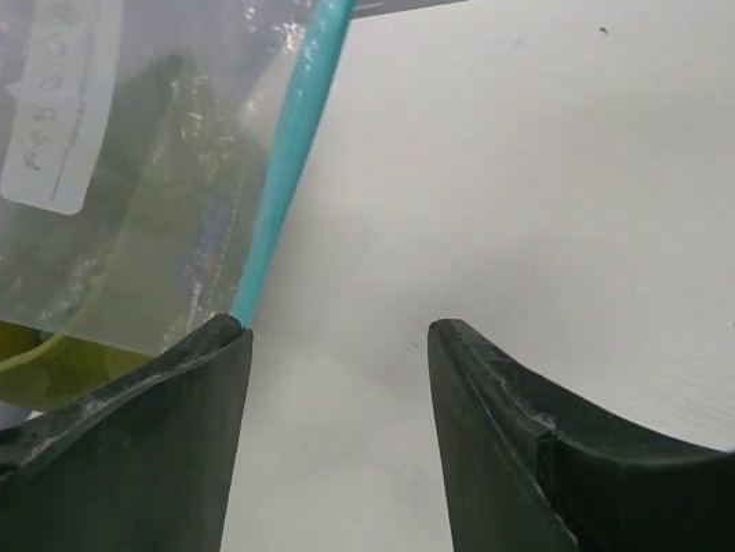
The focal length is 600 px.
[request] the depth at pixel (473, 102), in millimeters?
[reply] 563
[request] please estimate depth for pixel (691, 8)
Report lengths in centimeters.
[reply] 47.2
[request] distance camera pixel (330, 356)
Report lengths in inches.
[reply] 19.8
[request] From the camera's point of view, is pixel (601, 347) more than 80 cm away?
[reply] No.
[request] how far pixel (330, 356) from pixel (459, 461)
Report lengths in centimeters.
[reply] 39.3
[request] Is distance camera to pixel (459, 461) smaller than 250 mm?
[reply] Yes.
